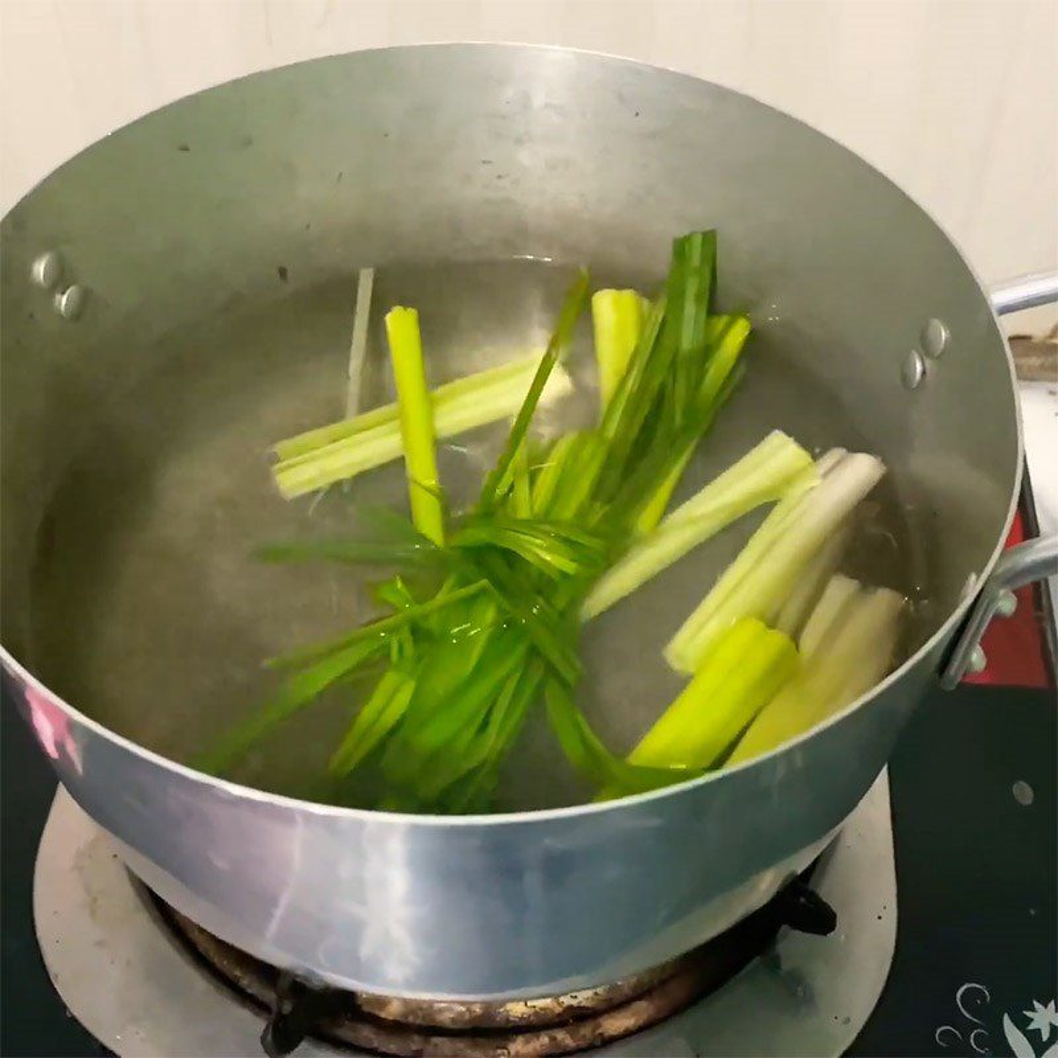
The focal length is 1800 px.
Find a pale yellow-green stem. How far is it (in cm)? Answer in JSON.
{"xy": [415, 421], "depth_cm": 53.0}
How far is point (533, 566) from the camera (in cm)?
48.9
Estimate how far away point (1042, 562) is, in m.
0.397
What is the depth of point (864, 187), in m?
0.487
